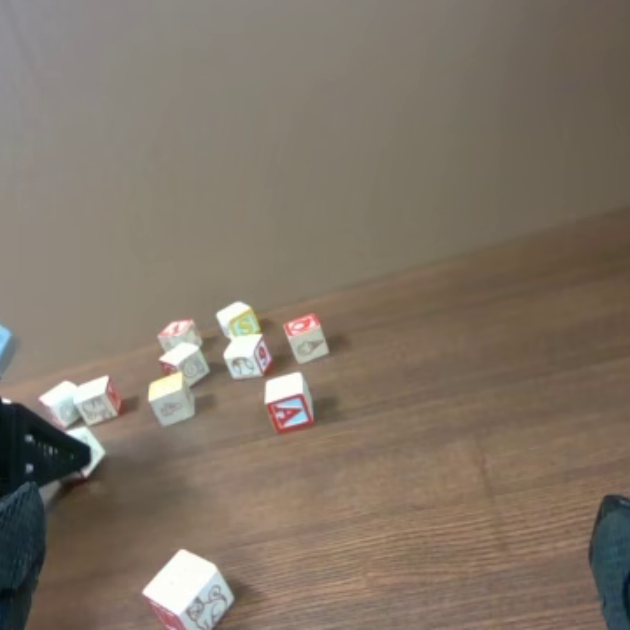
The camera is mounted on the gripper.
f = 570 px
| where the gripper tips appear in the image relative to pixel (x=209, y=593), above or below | above |
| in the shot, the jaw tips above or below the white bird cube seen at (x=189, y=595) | above |
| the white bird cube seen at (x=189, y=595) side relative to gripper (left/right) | left |
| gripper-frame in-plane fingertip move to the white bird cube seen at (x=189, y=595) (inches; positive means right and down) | -2.6, 6.9 |
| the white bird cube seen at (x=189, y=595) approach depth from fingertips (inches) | 5.0 |
